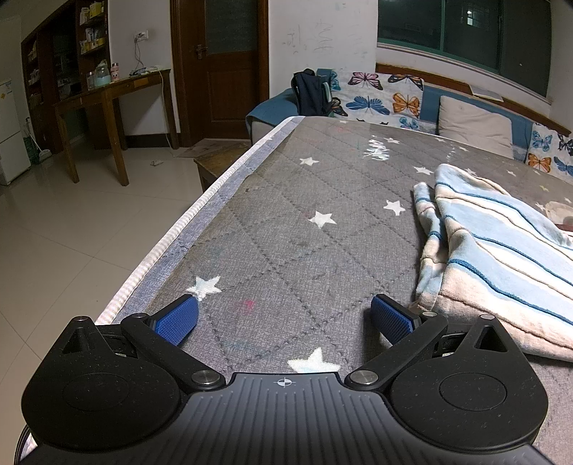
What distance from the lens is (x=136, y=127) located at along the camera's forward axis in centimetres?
230.7

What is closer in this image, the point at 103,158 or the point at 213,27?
the point at 213,27

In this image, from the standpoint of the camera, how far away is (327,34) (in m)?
1.550

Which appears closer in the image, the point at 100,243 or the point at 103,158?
the point at 100,243

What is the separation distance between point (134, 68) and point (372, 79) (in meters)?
2.138

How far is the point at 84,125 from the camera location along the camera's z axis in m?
2.677

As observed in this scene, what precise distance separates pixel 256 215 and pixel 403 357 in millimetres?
190

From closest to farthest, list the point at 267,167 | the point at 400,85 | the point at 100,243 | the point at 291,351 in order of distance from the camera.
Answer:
the point at 291,351 → the point at 267,167 → the point at 100,243 → the point at 400,85

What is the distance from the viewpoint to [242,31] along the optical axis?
5.964 ft

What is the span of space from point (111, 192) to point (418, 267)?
2.102 meters

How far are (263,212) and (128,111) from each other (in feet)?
9.228

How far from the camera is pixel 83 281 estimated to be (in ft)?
3.428

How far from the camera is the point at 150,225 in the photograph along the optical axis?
1391 millimetres

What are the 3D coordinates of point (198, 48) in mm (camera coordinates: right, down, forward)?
(-798, -1688, 1946)

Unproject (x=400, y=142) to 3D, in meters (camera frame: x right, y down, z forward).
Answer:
(0.200, -0.159, 0.426)

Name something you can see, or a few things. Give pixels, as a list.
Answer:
- folded striped towel [502, 258]

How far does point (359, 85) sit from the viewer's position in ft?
4.897

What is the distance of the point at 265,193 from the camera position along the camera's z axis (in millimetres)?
272
